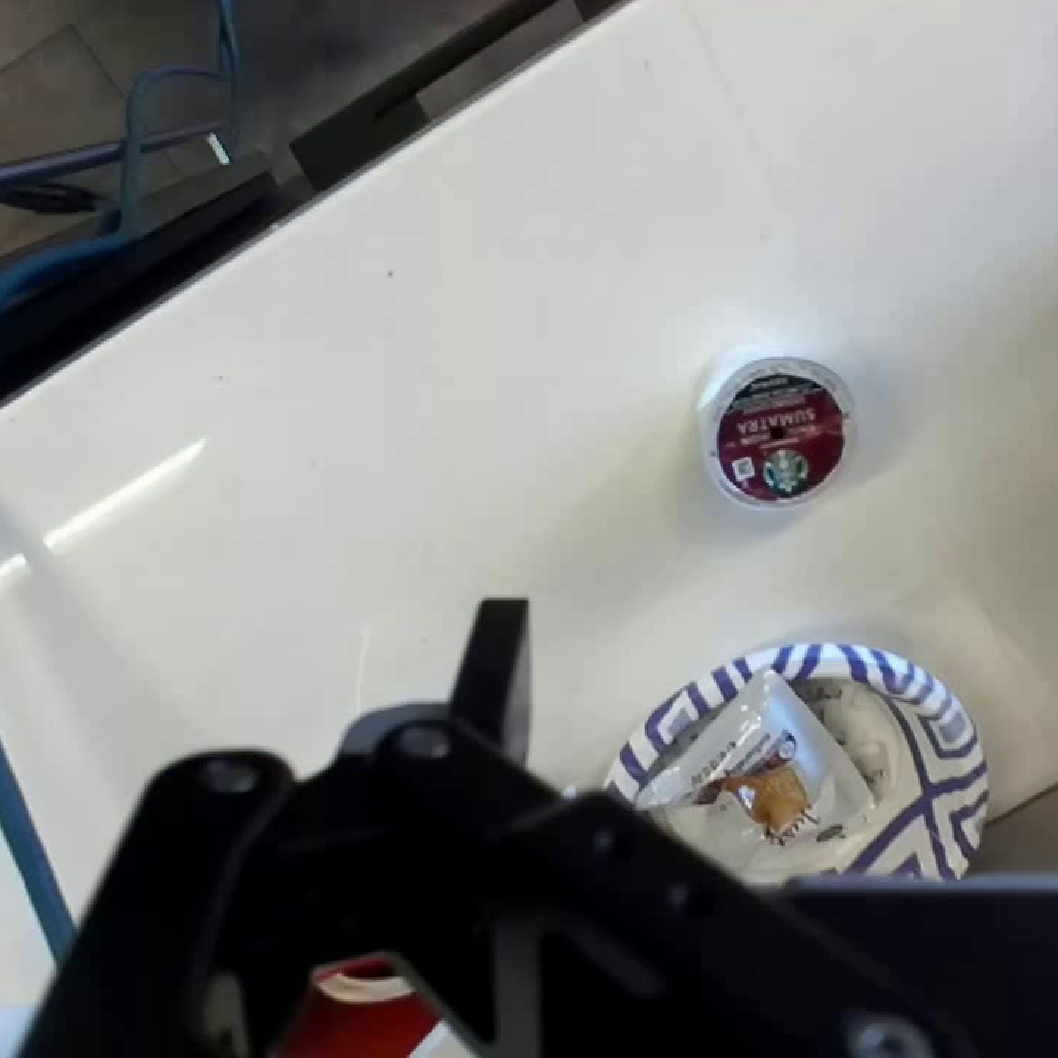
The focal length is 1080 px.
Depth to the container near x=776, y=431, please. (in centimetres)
The camera is 33.1 cm from the container near x=776, y=431.

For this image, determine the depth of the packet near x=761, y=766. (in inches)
It's roughly 15.2 in from the lens.

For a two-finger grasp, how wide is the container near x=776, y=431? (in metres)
About 0.044 m.

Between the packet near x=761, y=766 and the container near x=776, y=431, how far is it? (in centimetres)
Roughly 12.8 cm in a straight line.

